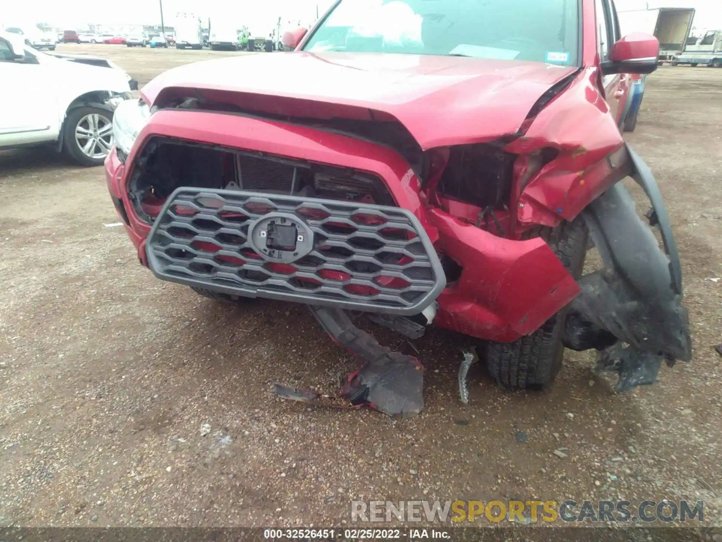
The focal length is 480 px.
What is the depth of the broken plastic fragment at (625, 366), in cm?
187.4
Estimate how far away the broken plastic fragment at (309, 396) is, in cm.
210.4
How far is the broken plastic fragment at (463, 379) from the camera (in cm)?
210.4
